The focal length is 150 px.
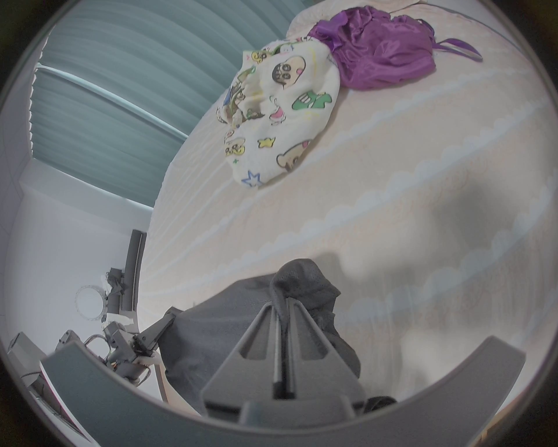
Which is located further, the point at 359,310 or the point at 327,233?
the point at 327,233

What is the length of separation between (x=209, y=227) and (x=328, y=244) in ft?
0.717

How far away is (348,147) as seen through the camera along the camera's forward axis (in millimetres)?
134

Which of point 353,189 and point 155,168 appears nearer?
point 353,189

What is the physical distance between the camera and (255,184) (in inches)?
6.94

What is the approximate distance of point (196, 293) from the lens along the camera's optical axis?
23.7cm

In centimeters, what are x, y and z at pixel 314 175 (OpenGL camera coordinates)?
(3.8, 5.1, -15.1)

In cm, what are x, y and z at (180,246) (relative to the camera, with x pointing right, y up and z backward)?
(-25.0, -5.8, -34.3)

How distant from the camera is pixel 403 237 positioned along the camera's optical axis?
0.088m

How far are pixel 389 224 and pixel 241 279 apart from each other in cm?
16.3

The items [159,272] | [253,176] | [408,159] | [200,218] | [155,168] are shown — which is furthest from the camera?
[155,168]

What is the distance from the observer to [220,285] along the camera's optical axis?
7.81 inches

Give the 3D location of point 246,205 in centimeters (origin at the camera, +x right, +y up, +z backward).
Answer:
(-4.5, 2.6, -20.8)

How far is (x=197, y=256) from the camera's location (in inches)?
10.47

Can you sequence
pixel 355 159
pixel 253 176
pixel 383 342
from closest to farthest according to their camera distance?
pixel 383 342, pixel 355 159, pixel 253 176

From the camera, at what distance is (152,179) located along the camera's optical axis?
5.431 feet

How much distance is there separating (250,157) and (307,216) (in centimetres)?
9.8

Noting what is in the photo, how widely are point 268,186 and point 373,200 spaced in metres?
0.125

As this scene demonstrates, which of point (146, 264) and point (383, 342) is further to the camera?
point (146, 264)

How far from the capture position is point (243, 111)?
0.712 ft

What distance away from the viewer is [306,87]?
145 mm

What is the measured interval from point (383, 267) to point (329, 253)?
0.145 feet

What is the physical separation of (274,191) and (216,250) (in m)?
0.131
